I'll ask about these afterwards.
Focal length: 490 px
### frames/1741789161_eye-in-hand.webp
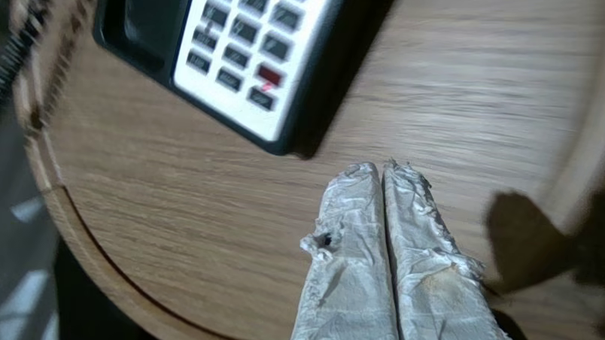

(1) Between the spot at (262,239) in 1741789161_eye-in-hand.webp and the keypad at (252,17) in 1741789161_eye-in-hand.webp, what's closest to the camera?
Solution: the keypad at (252,17) in 1741789161_eye-in-hand.webp
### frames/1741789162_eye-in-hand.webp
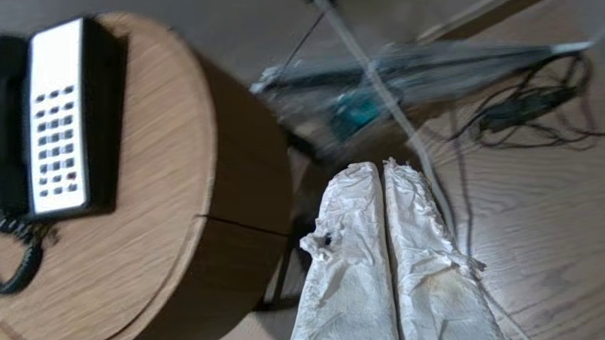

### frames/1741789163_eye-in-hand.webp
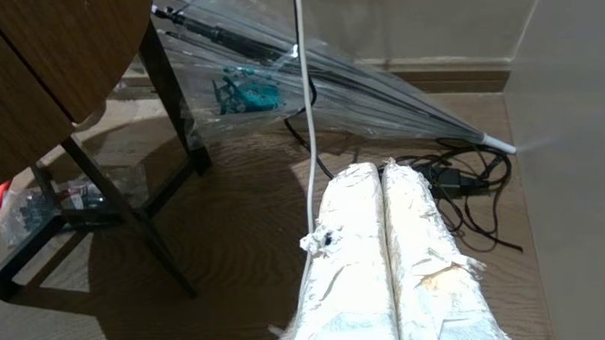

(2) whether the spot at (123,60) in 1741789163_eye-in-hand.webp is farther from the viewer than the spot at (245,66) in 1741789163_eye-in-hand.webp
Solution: nope
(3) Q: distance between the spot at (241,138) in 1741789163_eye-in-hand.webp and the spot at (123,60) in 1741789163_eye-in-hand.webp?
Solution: 0.482 m
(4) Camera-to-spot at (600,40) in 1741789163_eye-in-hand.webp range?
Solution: 0.521 m
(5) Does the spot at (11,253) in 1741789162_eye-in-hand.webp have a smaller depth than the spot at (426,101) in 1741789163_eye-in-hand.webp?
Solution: yep
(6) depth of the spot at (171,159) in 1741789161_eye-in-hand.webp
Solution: 0.309 m
